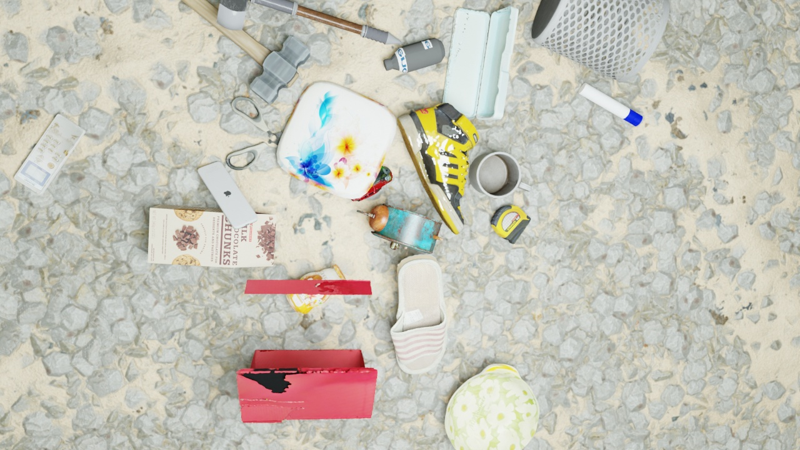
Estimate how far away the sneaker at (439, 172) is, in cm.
104.6
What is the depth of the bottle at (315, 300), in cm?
105.5
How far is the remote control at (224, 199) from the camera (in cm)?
99.4
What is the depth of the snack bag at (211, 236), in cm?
101.5
